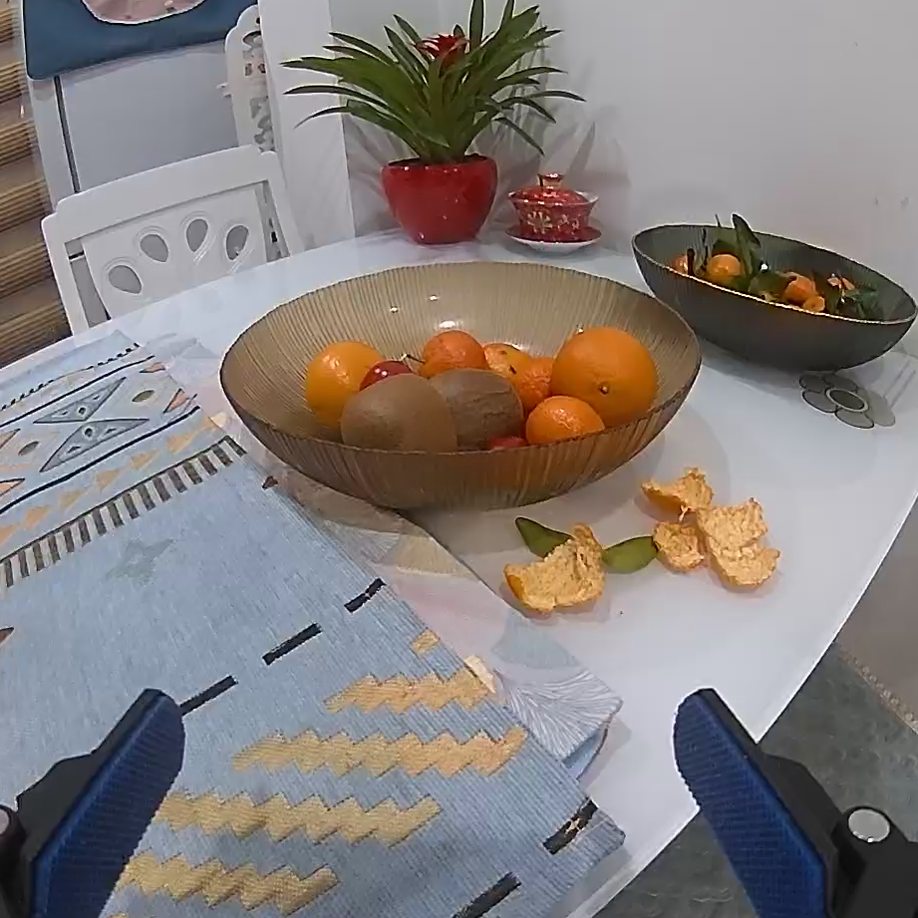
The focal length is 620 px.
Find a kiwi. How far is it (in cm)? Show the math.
Location: (400, 413)
Edge pixels: (342, 412), (452, 412)
Span in pixels = 452 - 342 = 110 px
Real span: about 5.3 cm
Distance = focal length * real span / span in pixels = 620 * 5.3 / 110 = 29.9 cm
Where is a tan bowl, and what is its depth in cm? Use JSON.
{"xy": [526, 305], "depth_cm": 42.9}
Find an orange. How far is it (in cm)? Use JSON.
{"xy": [604, 368], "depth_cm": 30.9}
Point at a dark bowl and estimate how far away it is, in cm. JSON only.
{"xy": [765, 332], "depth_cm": 38.3}
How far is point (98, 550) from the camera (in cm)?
30.3
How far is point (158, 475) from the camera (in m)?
0.349
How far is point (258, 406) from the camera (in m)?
0.337
